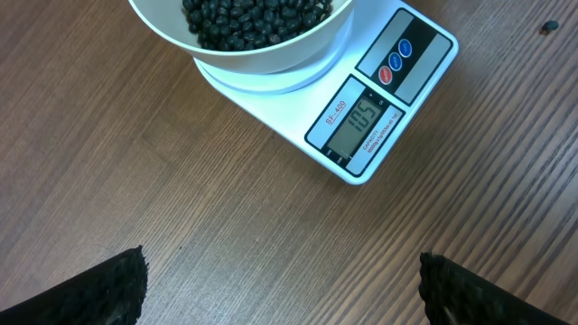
Does the scale @ (340, 103) appear on the left or right relative to the tool tip?
Right

What distance is the bowl @ (275, 60) from the robot's fingertips (cm)? A rough figure will do. Write numbers in words.
Thirteen centimetres

Please tell me the depth of the scale @ (340, 103) as seen from the camera. Answer in cm. A rough figure will do. Write numbers in words.
Twenty-four centimetres

